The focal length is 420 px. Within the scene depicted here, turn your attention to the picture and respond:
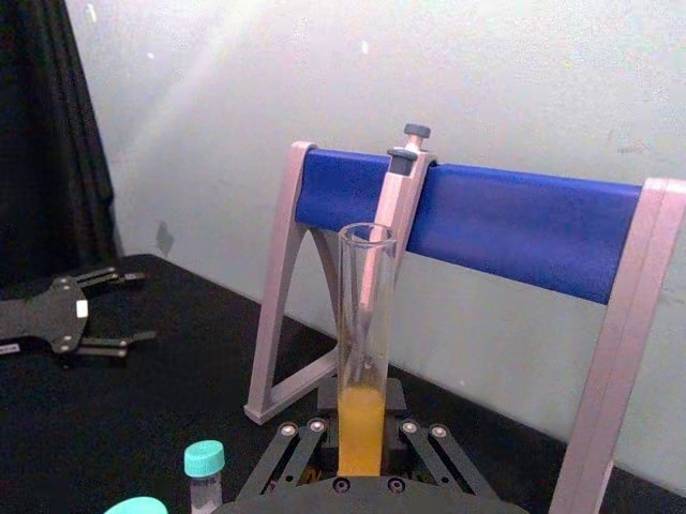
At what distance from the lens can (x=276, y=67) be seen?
515 millimetres

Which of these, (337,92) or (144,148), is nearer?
(337,92)

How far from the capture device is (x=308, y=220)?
376 mm

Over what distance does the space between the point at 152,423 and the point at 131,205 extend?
0.584 meters

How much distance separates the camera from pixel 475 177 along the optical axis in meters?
0.283

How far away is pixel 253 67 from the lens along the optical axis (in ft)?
1.774

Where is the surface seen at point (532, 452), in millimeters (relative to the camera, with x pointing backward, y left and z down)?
(-391, -180, 183)

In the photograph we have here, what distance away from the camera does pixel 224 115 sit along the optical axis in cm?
60.4

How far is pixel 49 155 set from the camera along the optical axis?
85.4 centimetres

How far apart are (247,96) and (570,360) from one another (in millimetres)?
491

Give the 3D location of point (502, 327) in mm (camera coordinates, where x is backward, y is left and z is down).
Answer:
(-418, -161, 69)

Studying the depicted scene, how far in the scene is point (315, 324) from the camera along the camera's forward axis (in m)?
0.599

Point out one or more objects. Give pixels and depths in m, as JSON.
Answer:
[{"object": "test tube", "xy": [363, 354], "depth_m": 0.124}]

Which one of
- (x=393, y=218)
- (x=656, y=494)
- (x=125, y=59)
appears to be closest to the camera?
(x=393, y=218)

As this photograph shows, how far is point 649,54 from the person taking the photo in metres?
0.292

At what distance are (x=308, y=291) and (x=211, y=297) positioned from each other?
186mm

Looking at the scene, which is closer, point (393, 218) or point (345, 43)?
point (393, 218)

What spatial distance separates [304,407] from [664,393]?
32.2 cm
